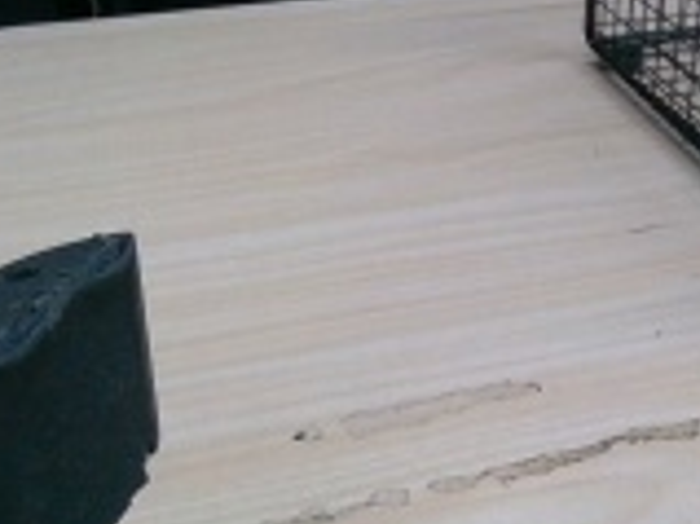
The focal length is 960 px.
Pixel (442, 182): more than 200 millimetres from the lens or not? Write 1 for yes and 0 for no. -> 1
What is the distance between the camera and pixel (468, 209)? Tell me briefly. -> Looks like 297 millimetres.
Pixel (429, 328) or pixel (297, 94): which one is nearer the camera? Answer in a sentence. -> I'd say pixel (429, 328).
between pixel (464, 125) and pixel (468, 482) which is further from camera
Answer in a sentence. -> That would be pixel (464, 125).
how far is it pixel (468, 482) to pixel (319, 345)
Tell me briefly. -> Approximately 61 millimetres.
